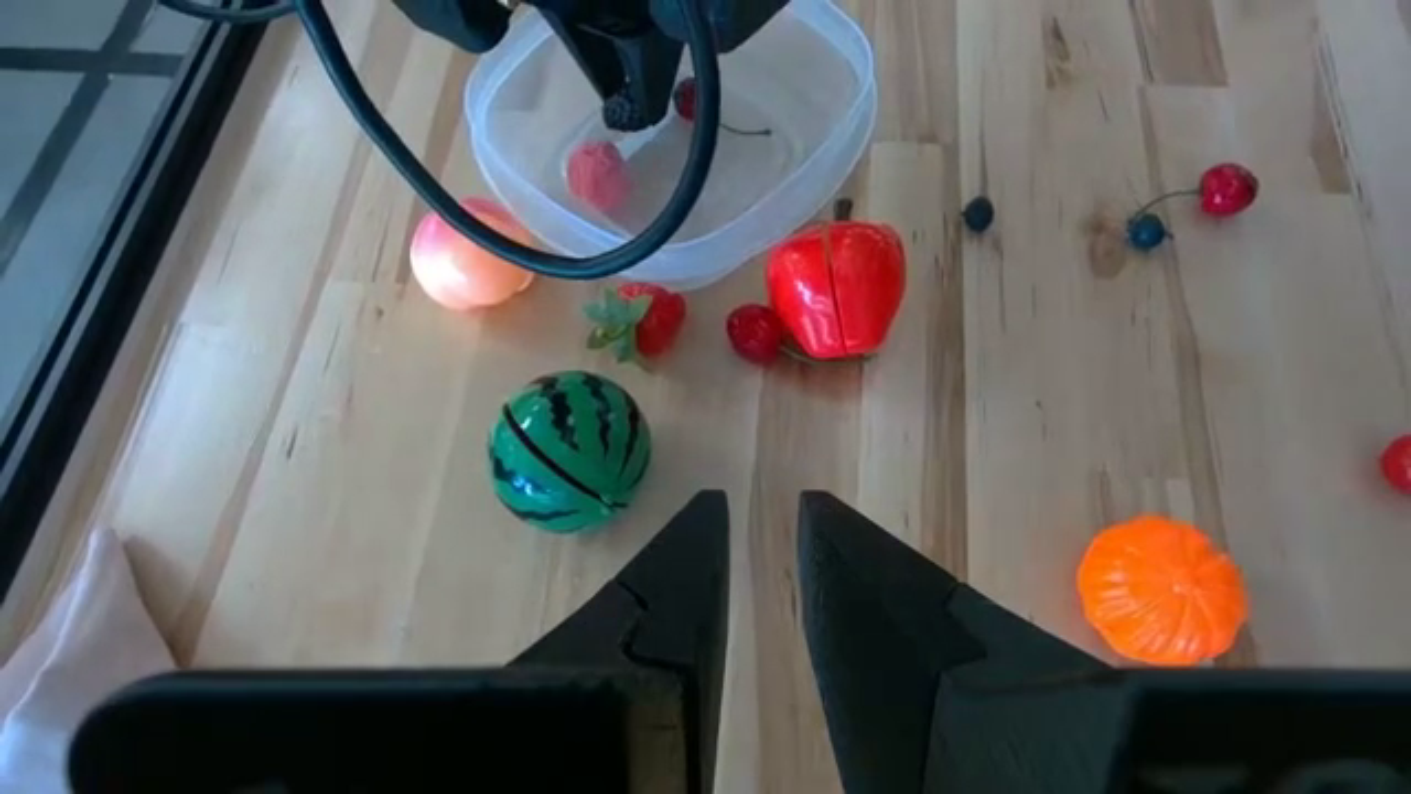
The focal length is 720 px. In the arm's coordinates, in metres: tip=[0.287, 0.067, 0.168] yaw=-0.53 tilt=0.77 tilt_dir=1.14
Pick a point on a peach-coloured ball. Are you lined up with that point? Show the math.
Peach-coloured ball: at (468, 279)
Spot straight below the gripper: (785, 643)
Gap right in the image ≈ -0.132 m
Gap up in the image ≈ 0.150 m
Image right, in the arm's axes = (cos(yaw), sin(yaw)) = (cos(-0.53), sin(-0.53)) = (0.863, -0.506)
Image up, in the arm's axes = (-sin(yaw), cos(yaw)) = (0.506, 0.863)
Move = gap right * image right + gap up * image up = -0.132 * (0.863, -0.506) + 0.150 * (0.506, 0.863) = (-0.038, 0.196) m
Goal = tip + move = (0.287, 0.067) + (-0.038, 0.196) = (0.249, 0.263) m
Length of the move = sqrt((-0.038)^2 + 0.196^2) = 0.200 m
Lined up (within 0.02 m)? 0.200 >= 0.02, so no
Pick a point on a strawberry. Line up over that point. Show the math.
Strawberry: at (640, 312)
Spot straight below the gripper: (785, 643)
Gap right in the image ≈ -0.055 m
Gap up in the image ≈ 0.131 m
Image right, in the arm's axes = (cos(yaw), sin(yaw)) = (cos(-0.53), sin(-0.53)) = (0.863, -0.506)
Image up, in the arm's axes = (-sin(yaw), cos(yaw)) = (0.506, 0.863)
Move = gap right * image right + gap up * image up = -0.055 * (0.863, -0.506) + 0.131 * (0.506, 0.863) = (0.019, 0.141) m
Goal = tip + move = (0.287, 0.067) + (0.019, 0.141) = (0.306, 0.208) m
Length of the move = sqrt(0.019^2 + 0.141^2) = 0.142 m
Lined up to begin with (within 0.02 m)? 0.142 >= 0.02, so no
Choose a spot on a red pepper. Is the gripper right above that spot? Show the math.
Red pepper: at (834, 274)
Spot straight below the gripper: (785, 643)
Gap right in the image ≈ 0.025 m
Gap up in the image ≈ 0.133 m
Image right, in the arm's axes = (cos(yaw), sin(yaw)) = (cos(-0.53), sin(-0.53)) = (0.863, -0.506)
Image up, in the arm's axes = (-sin(yaw), cos(yaw)) = (0.506, 0.863)
Move = gap right * image right + gap up * image up = 0.025 * (0.863, -0.506) + 0.133 * (0.506, 0.863) = (0.089, 0.102) m
Goal = tip + move = (0.287, 0.067) + (0.089, 0.102) = (0.376, 0.169) m
Length of the move = sqrt(0.089^2 + 0.102^2) = 0.135 m
Lined up (within 0.02 m)? 0.135 >= 0.02, so no
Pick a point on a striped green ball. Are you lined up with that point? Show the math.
Striped green ball: at (569, 437)
Spot straight below the gripper: (785, 643)
Gap right in the image ≈ -0.072 m
Gap up in the image ≈ 0.063 m
Image right, in the arm's axes = (cos(yaw), sin(yaw)) = (cos(-0.53), sin(-0.53)) = (0.863, -0.506)
Image up, in the arm's axes = (-sin(yaw), cos(yaw)) = (0.506, 0.863)
Move = gap right * image right + gap up * image up = -0.072 * (0.863, -0.506) + 0.063 * (0.506, 0.863) = (-0.030, 0.091) m
Goal = tip + move = (0.287, 0.067) + (-0.030, 0.091) = (0.257, 0.158) m
Length of the move = sqrt((-0.030)^2 + 0.091^2) = 0.096 m
Lined up (within 0.02 m)? 0.096 >= 0.02, so no
